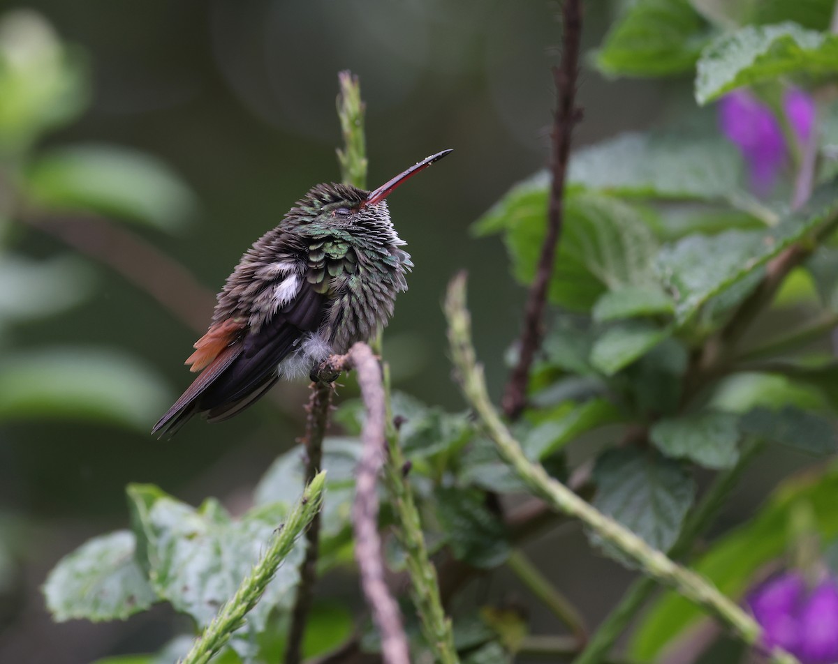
Q: how wide would u say the green leaf at pixel x=582, y=243 is
I need it in metres. Roughly is fine. Return JSON.
A: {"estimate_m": 0.03}
Q: From the camera, how far is the curved green stem at pixel x=675, y=552 in metres? Roughly is fine. Return JSON.
A: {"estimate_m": 0.33}
Q: In terms of depth, which comes first from the camera: the green leaf at pixel x=582, y=243 or the green plant stem at pixel x=415, y=542? Return JSON.
A: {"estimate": "green plant stem"}
